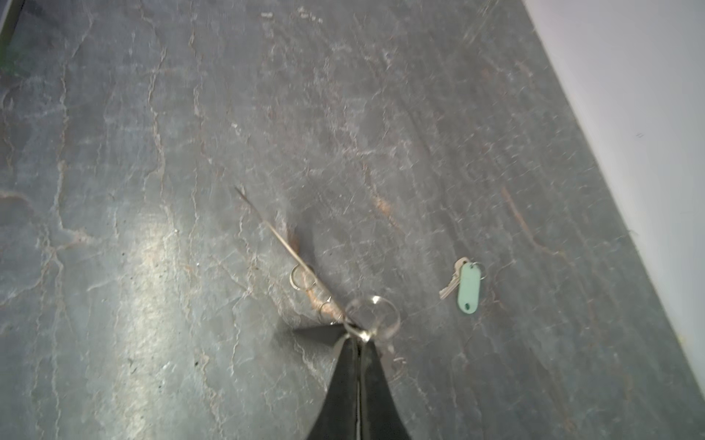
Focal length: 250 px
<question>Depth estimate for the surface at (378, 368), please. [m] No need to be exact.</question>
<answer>Approx. 0.08 meters</answer>
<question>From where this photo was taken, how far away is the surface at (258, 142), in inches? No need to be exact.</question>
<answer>Approx. 10 inches</answer>
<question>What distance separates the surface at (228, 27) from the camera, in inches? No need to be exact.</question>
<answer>Approx. 12 inches</answer>
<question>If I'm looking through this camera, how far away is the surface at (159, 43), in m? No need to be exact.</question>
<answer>Approx. 0.27 meters</answer>
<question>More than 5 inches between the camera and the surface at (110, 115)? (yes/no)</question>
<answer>Yes</answer>
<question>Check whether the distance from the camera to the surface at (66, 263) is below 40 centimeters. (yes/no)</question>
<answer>Yes</answer>
